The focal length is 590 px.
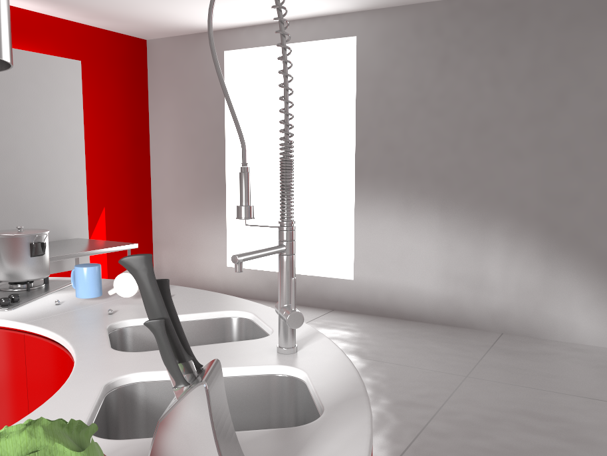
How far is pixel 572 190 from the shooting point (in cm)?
429

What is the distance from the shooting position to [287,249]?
1.35 m

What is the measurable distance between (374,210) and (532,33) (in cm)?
183

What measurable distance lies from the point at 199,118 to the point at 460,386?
3740 mm

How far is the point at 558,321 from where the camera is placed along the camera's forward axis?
14.5 feet

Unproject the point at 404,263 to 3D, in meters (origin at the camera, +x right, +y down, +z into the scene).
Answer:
(0.86, 0.30, 4.99)

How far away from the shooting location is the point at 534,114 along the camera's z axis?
4.38 m

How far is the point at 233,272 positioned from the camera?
19.4 feet

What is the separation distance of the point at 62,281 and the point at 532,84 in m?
3.60

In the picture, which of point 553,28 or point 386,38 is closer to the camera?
point 553,28

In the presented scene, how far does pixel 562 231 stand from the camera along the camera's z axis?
4.35m

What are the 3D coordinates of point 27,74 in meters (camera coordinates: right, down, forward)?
(-2.18, -1.21, 4.71)

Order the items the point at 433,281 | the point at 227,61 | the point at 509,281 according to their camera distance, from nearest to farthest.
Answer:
the point at 509,281
the point at 433,281
the point at 227,61

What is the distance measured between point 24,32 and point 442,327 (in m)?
4.25

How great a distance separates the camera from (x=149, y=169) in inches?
249

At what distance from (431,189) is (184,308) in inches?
133

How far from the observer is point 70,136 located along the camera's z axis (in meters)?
5.08

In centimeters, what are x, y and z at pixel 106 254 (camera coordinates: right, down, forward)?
(-196, 26, 586)

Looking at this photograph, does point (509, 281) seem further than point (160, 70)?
No

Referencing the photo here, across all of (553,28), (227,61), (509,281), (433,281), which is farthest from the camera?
(227,61)

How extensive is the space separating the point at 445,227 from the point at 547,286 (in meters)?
0.89

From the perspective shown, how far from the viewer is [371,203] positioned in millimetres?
5095

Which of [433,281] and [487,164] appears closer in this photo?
[487,164]
